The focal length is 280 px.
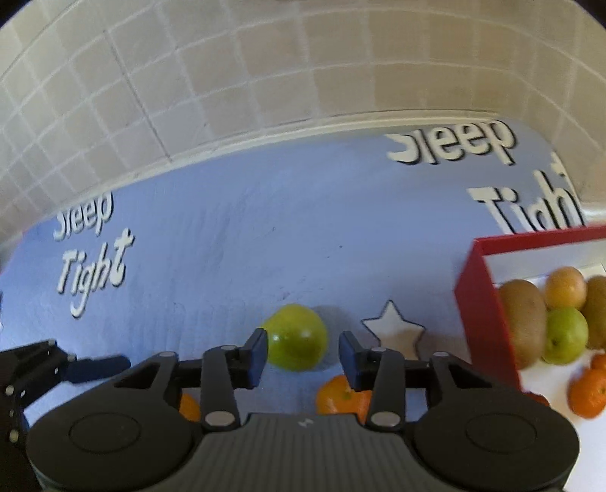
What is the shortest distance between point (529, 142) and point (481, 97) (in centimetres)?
10.3

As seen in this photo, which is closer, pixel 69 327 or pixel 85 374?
pixel 85 374

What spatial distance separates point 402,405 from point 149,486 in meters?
0.059

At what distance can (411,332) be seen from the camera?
8.06 inches

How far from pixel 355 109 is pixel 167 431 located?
381 mm

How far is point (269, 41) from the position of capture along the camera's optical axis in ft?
0.803

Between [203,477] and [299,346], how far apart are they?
14.5 cm

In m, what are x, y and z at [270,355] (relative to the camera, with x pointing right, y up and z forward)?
(-0.024, -0.061, 0.189)

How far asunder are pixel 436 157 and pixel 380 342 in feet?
0.765

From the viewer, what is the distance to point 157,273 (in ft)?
0.925

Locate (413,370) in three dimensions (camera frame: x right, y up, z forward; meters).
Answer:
(0.035, -0.034, 0.084)

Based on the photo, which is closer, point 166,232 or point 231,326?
point 231,326

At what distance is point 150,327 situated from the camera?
0.807ft

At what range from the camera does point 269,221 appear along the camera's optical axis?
291mm

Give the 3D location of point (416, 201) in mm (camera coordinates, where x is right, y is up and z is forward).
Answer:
(115, 68, 272)

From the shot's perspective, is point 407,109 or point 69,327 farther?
point 407,109

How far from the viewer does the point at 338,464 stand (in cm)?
4.4

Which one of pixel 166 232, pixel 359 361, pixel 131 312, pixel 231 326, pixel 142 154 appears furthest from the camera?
pixel 142 154

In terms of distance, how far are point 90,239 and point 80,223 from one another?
62mm

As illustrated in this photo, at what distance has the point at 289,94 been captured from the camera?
30.7 centimetres

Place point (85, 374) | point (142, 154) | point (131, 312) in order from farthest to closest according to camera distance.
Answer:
point (142, 154), point (131, 312), point (85, 374)

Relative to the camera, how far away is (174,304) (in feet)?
0.842

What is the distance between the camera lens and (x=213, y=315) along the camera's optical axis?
242 millimetres
